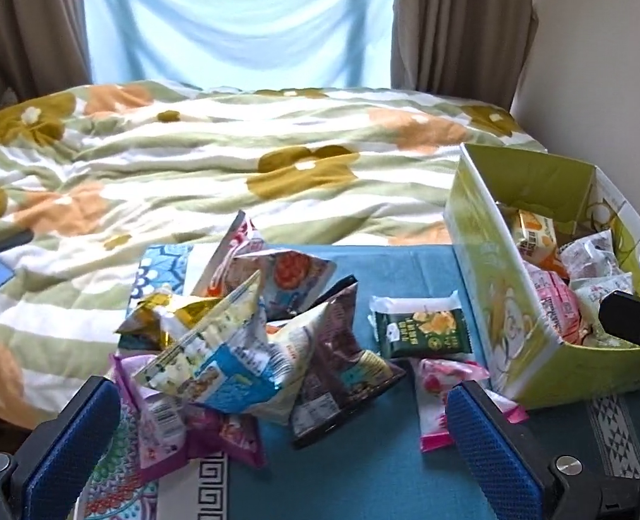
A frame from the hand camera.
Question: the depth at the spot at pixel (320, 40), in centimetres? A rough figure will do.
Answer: Close to 136 centimetres.

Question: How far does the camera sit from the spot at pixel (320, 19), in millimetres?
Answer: I'd say 1298 millimetres.

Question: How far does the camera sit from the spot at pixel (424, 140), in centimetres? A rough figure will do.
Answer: Close to 105 centimetres.

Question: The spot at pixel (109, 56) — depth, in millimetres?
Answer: Roughly 1236 millimetres from the viewpoint.

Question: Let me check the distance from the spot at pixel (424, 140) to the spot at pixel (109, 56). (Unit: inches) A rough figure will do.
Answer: I get 49 inches.

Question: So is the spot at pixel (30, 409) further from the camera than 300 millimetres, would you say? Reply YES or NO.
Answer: YES

